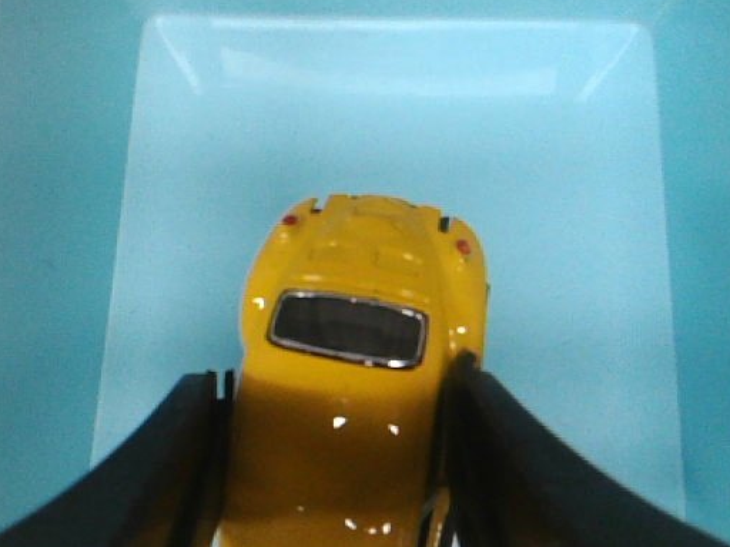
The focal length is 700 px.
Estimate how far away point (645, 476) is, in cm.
26.1
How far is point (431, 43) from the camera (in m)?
0.30
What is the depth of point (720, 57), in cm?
24.5
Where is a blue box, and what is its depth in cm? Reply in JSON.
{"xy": [585, 103], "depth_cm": 29.4}
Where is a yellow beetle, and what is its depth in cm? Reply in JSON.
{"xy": [367, 289], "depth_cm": 11.6}
